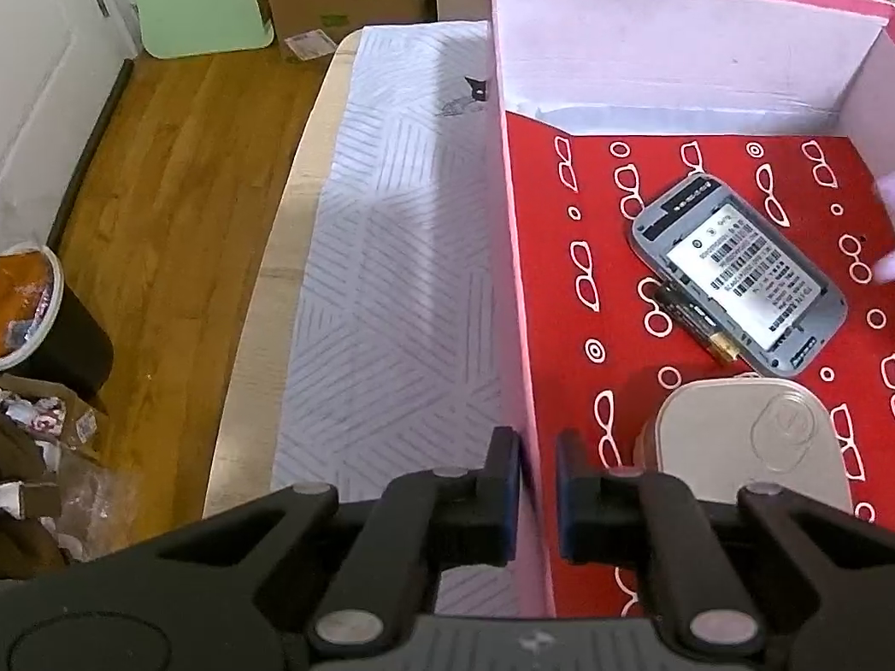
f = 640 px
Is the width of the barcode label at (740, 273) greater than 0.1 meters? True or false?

False.

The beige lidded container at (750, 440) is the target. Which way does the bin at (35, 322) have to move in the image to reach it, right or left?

right

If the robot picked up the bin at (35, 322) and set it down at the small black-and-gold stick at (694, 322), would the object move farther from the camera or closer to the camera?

closer

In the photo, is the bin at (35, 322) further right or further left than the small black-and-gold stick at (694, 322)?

left

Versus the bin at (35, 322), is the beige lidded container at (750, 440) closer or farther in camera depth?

closer

